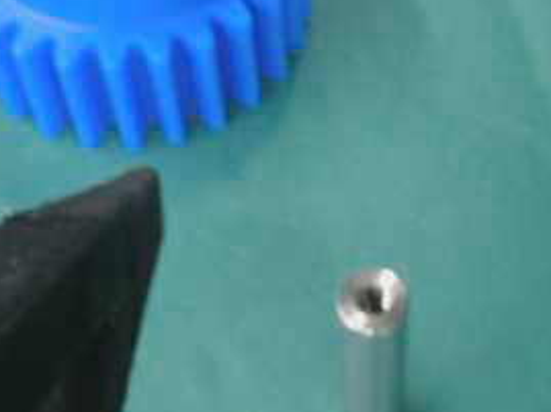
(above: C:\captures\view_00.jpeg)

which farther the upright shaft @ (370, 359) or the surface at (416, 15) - The surface at (416, 15)
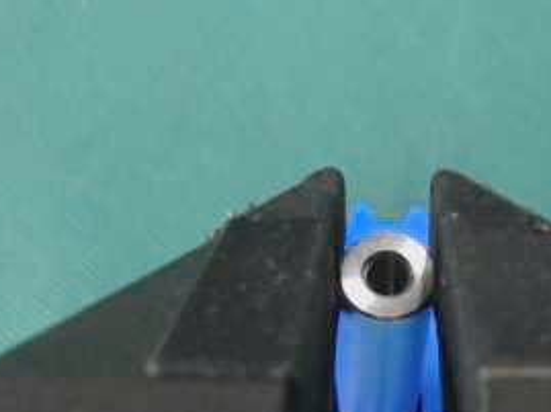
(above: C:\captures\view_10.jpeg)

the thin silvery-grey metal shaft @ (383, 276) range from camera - 14.5 cm
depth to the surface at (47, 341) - 10.3 cm
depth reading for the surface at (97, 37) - 28.3 cm
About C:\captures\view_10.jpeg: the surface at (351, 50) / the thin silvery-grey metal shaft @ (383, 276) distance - 13.9 cm
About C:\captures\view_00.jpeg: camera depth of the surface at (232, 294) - 27.1 cm
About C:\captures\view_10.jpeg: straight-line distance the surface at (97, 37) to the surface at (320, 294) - 16.8 cm
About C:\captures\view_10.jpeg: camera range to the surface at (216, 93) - 27.5 cm
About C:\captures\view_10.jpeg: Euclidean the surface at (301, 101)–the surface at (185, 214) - 3.4 cm
